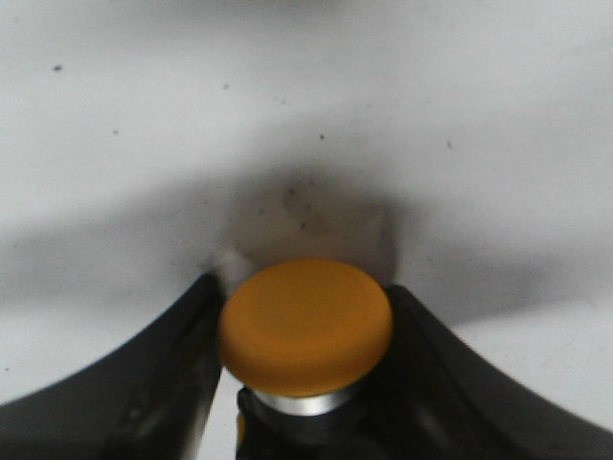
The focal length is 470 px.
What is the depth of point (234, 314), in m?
0.102
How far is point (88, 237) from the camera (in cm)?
11.0
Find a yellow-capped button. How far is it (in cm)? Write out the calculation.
Pixel: (305, 326)
Endpoints: (218, 328), (391, 328)
Size in the image = 391 - 218 = 173 px
Physical size ≈ 3.7 cm
Depth = focal length * physical size / size in the image = 470 * 3.7 / 173 = 10.1 cm
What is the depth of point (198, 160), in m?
0.105
